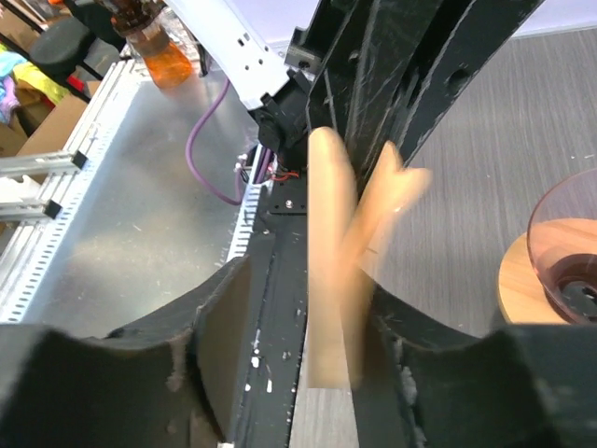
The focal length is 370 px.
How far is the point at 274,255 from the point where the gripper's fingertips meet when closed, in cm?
35.6

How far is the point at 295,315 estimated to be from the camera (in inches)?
17.87

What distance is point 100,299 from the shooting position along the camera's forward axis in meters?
0.548

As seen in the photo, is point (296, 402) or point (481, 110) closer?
point (296, 402)

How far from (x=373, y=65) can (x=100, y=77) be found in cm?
207.4

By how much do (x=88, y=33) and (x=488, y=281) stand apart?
186.3cm

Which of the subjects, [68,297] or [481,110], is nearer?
[481,110]

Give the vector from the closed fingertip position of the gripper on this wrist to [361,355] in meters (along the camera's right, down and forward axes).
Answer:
(0.020, 0.018, -0.049)

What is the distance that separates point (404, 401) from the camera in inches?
2.44

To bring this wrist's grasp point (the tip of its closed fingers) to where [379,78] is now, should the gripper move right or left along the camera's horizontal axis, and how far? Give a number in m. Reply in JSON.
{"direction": "right", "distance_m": 0.031}

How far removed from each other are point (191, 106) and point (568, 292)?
674 mm

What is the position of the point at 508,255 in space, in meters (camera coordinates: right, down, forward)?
(0.162, 0.025, 0.281)

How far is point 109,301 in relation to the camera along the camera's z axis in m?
0.541

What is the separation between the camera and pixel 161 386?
59 mm

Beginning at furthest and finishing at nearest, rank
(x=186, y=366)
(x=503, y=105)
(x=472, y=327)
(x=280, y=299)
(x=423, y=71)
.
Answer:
1. (x=503, y=105)
2. (x=280, y=299)
3. (x=472, y=327)
4. (x=423, y=71)
5. (x=186, y=366)

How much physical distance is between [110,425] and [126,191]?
2.198ft

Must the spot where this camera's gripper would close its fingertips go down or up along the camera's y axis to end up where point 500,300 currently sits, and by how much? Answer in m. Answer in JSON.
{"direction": "down", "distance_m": 0.039}

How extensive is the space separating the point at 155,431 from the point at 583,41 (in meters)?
0.721

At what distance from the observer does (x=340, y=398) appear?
1.294ft

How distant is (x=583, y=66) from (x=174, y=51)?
2.324 feet

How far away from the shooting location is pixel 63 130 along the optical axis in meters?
1.052

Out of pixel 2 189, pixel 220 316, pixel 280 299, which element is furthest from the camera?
pixel 2 189

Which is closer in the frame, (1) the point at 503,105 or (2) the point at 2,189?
(1) the point at 503,105

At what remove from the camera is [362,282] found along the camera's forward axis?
0.368 ft

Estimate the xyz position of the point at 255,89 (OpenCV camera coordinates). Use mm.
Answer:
(-53, -159, 430)

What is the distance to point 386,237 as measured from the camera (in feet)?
1.553

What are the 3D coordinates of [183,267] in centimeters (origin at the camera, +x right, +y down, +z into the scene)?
(-17.1, 6.4, 53.5)
